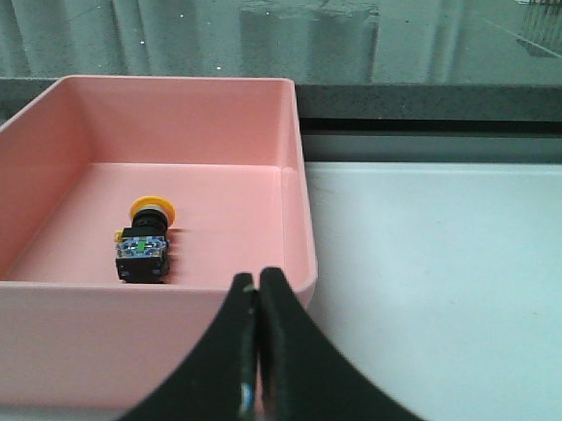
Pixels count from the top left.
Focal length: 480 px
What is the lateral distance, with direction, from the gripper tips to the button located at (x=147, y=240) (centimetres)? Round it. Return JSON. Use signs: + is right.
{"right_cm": -9}

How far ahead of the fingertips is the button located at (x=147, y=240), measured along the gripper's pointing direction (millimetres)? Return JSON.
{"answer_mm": 231}

